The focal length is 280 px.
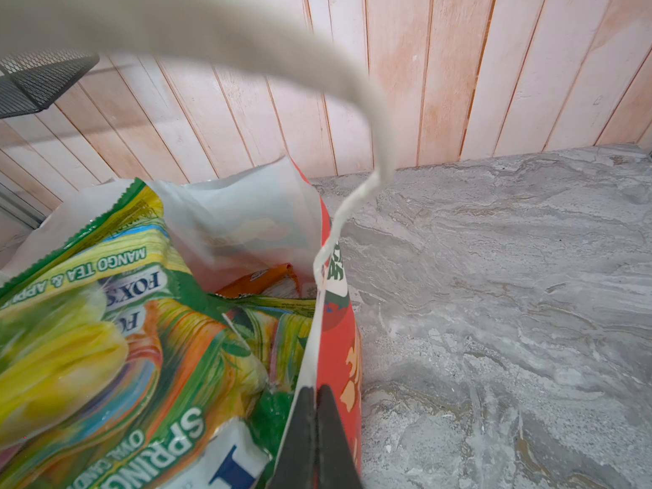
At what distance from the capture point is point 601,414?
27.3cm

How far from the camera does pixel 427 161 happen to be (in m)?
0.48

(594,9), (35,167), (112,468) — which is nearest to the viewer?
(112,468)

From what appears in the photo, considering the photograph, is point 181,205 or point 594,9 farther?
point 594,9

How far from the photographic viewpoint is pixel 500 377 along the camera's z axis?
11.81 inches

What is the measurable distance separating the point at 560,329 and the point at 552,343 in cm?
1.9

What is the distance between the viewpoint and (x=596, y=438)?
264mm

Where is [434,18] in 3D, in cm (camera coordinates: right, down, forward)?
(12.6, -24.7, 33.1)

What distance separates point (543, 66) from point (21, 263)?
1.757 feet

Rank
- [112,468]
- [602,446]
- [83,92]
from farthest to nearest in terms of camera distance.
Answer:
[83,92] → [602,446] → [112,468]

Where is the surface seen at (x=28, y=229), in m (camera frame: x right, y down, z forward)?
(-0.690, -0.033, 0.616)

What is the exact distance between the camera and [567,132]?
429 millimetres

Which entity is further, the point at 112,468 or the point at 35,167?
the point at 35,167

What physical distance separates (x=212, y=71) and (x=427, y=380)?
458mm

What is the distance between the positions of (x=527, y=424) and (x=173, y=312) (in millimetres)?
328

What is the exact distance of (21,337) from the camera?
0.342 ft

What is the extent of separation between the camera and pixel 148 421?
0.10 m

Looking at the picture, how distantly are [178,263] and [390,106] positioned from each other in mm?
379

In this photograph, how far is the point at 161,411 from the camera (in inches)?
3.97

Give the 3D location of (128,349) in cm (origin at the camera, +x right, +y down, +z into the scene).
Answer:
(-7.6, 3.8, 10.5)

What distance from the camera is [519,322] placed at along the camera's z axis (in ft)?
1.07

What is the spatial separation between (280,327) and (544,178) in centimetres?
45.3

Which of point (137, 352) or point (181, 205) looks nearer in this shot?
point (137, 352)
